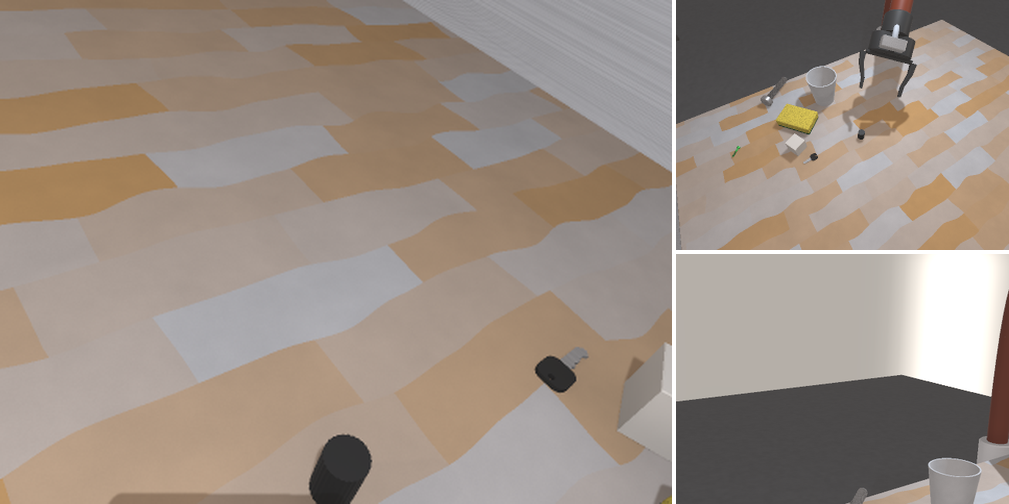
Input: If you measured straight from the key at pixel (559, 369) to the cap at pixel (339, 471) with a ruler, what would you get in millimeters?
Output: 158 millimetres.
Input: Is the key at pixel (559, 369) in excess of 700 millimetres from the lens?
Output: No.
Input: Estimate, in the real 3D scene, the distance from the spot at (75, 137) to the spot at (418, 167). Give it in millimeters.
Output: 246 millimetres.
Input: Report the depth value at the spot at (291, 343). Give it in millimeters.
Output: 276 millimetres.
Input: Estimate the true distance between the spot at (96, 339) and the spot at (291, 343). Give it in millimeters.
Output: 91 millimetres.
